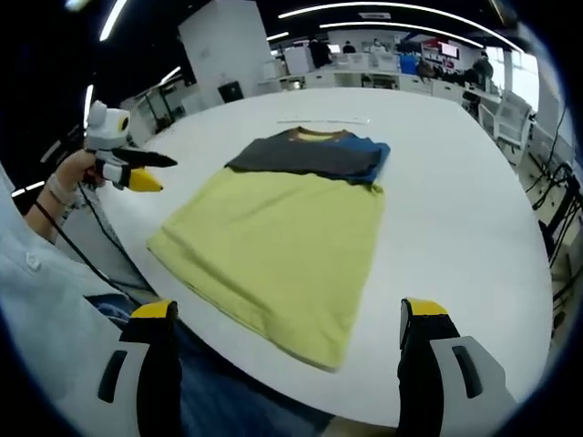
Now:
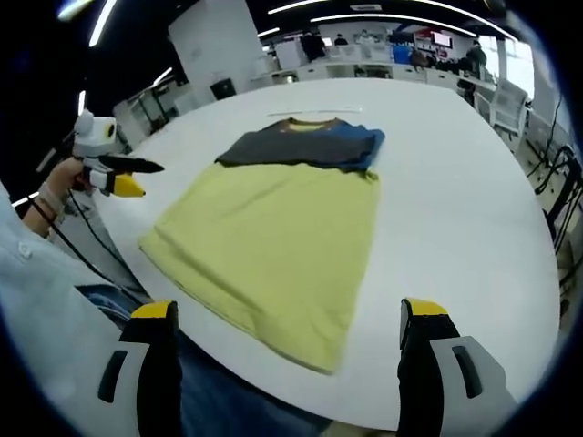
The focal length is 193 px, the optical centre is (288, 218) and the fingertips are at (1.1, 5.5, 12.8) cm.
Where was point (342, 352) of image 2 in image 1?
[345, 351]
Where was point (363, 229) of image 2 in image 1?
[368, 239]
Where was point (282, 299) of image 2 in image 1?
[291, 301]
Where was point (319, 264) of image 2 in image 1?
[325, 270]
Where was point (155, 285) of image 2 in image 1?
[163, 284]
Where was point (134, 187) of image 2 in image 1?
[150, 181]
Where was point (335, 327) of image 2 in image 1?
[340, 328]
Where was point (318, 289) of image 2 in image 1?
[324, 293]
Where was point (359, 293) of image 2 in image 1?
[361, 297]
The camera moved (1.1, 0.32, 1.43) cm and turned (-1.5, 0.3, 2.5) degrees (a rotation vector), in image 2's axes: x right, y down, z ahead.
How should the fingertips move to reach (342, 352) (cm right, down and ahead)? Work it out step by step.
In image 1: (345, 351)
Lens distortion: too large to triangulate
Estimated depth: about 12.7 cm
Right of the camera: about 4.4 cm
Down from the camera: about 11.1 cm
Offset = (right, down, depth) - fingertips = (4.4, 11.1, 12.7) - (1.1, 5.5, 12.8) = (3.3, 5.6, -0.1) cm
Between the fingers? no
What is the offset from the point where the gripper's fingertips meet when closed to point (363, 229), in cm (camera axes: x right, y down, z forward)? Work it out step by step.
In image 1: (368, 239)
Lens distortion: small
Corrected for the turn = (368, 239) rotated by (1.5, -0.3, -2.5) degrees = (367, 230)
Parallax in x = 367 - 363 = 4 px, too small to triangulate
Estimated depth: about 20.0 cm
Right of the camera: about 8.3 cm
Down from the camera: about 1.2 cm
Offset = (right, down, depth) - fingertips = (8.3, 1.2, 20.0) - (1.1, 5.5, 12.8) = (7.2, -4.3, 7.2) cm
Between the fingers? no
